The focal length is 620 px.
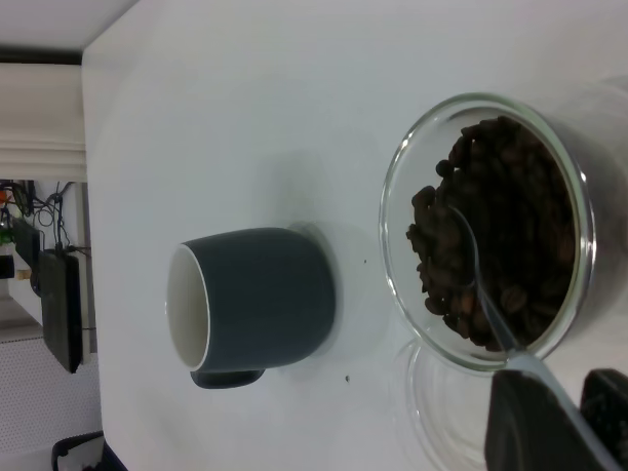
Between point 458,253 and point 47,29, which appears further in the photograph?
point 47,29

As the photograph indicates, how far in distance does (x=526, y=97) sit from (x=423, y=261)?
0.094 m

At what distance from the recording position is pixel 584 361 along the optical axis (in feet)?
0.836

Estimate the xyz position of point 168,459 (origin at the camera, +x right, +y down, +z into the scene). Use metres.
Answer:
(-0.167, 0.257, 0.718)

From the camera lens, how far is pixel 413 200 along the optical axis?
237 mm

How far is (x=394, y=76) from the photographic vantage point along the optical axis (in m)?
0.342

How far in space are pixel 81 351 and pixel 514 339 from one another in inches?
53.62

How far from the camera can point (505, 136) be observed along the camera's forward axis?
205mm

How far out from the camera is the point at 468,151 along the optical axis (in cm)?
21.6

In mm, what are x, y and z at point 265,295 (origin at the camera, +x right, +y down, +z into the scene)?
(-29, 35, 370)

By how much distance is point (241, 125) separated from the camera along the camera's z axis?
503 mm

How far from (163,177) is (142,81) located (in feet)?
0.390

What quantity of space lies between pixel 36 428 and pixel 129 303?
2433mm

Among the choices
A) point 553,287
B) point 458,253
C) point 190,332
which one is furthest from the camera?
point 190,332

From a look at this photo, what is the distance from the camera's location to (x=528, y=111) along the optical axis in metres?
0.191

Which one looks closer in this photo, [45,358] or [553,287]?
[553,287]

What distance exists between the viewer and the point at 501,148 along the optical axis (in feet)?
0.677
